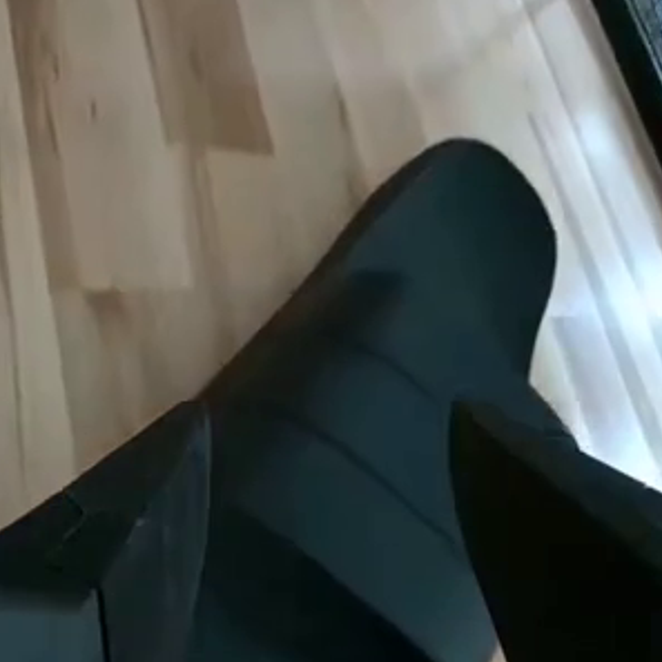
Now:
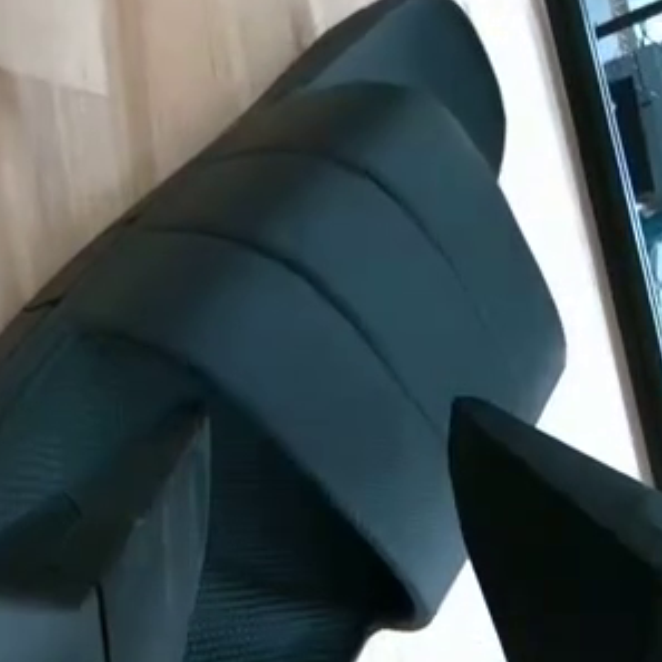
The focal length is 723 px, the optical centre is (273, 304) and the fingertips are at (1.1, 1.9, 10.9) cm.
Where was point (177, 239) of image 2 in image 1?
[235, 409]
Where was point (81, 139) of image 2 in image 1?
[176, 327]
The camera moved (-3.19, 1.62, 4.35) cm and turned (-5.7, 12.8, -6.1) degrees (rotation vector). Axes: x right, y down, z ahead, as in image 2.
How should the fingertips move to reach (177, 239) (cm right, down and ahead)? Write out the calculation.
Same point in image 1: (235, 409)
Lens distortion: small
With the camera's turn undone = (235, 409) rotated by (5.7, -12.8, 6.1) degrees = (62, 325)
Disparity in x = 62 - 177 = -115 px
Pixels from centre = 62 - 273 = -211 px
Depth = (focal length * move right - pixels from centre * move ahead) / disparity = (723 * (-3.19) - (-211) * 4.35) / (-115) = (-2306.37 - (-917.85)) / (-115) = -1388.52 / (-115) = 12.1 cm
Right of the camera = (x - centre x) * depth / focal length = (177 - 273) * 12.1 / 723 = -1.6 cm
Down from the camera = (y - centre y) * depth / focal length = (239 - 304) * 12.1 / 723 = -1.1 cm
From the fingertips = (right, down, depth) - fingertips = (-1.6, -1.1, 12.1) - (1.1, 1.9, 10.9) = (-2.7, -3.0, 1.2) cm
Between the fingers? no
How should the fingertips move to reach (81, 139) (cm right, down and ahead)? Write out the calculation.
Same point in image 1: (176, 327)
Lens distortion: small
With the camera's turn undone = (176, 327) rotated by (5.7, -12.8, 6.1) degrees = (5, 234)
Disparity in y = 234 - 139 = 95 px
Pixels from centre = 234 - 304 = -70 px
Depth = (focal length * move down - pixels from centre * move ahead) / disparity = (723 * 1.62 - (-70) * 4.35) / 95 = (1171.26 - (-304.5)) / 95 = 1475.76 / 95 = 15.5 cm
Right of the camera = (x - centre x) * depth / focal length = (81 - 273) * 15.5 / 723 = -4.1 cm
Down from the camera = (y - centre y) * depth / focal length = (139 - 304) * 15.5 / 723 = -3.5 cm
From the fingertips = (right, down, depth) - fingertips = (-4.1, -3.5, 15.5) - (1.1, 1.9, 10.9) = (-5.2, -5.4, 4.6) cm
Between the fingers? no
